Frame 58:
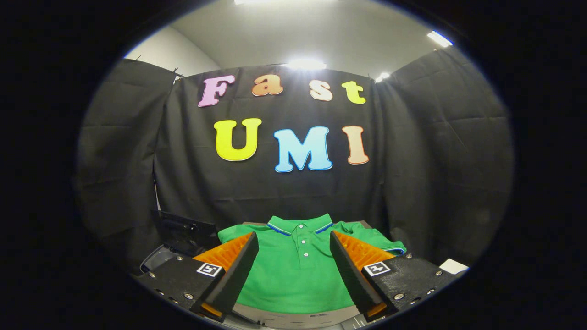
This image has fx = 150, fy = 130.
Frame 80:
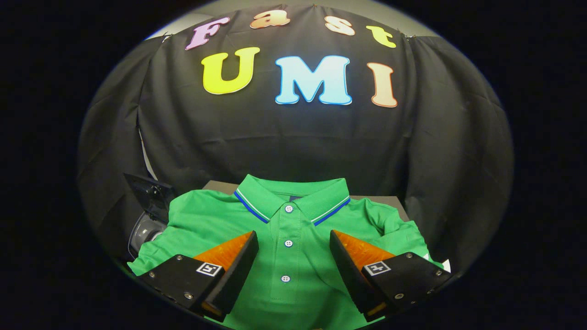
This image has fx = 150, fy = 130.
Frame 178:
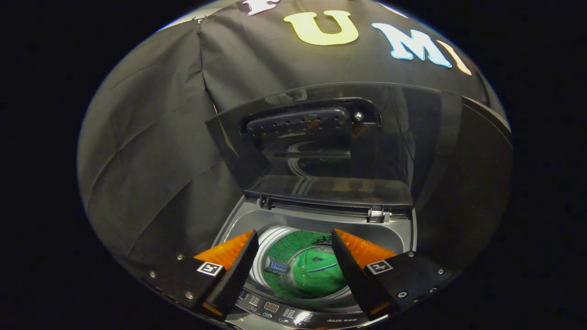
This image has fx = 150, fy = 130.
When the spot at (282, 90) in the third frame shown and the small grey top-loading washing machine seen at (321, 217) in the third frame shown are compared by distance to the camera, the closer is the small grey top-loading washing machine seen at (321, 217) in the third frame shown.
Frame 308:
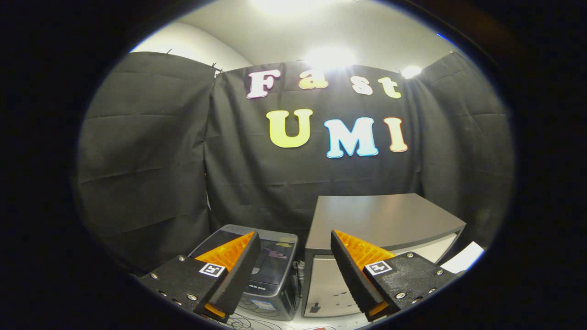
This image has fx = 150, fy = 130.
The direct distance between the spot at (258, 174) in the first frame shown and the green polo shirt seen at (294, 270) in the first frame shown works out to 76.6 centimeters.
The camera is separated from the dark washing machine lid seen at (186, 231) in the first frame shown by 37.7 centimeters.
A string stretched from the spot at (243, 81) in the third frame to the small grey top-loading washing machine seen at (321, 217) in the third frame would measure 67.0 centimeters.
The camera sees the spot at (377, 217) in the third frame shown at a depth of 23.2 centimeters.
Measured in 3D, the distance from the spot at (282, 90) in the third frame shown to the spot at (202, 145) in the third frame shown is 44.7 centimeters.
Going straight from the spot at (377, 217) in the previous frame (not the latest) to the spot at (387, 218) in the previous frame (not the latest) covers 1.9 centimeters.
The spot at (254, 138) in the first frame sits 92.3 centimeters from the camera.
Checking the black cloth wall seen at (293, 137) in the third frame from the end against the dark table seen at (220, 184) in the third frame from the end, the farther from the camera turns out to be the black cloth wall.
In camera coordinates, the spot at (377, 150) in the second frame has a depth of 71.1 centimeters.
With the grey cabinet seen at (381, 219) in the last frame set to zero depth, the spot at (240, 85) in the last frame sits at 67.7 centimeters.
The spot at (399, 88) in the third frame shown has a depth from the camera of 11.3 centimeters.
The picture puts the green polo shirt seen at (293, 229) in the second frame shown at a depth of 17.9 centimeters.
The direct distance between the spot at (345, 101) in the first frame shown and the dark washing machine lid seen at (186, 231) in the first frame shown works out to 124.1 centimeters.
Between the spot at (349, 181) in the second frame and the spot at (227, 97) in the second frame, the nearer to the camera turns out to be the spot at (227, 97) in the second frame.
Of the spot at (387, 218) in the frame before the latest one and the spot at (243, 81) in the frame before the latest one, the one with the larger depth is the spot at (243, 81) in the frame before the latest one.
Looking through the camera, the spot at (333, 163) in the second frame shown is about 77.1 centimeters away.
